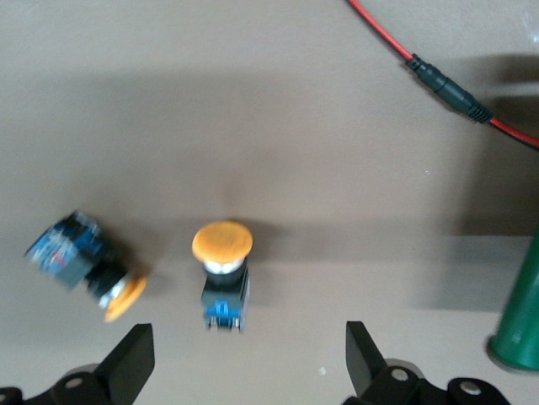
How much space is there between your fingertips and the yellow-capped button located at (223, 242), in cm? Answer: Estimated at 6.6 centimeters.
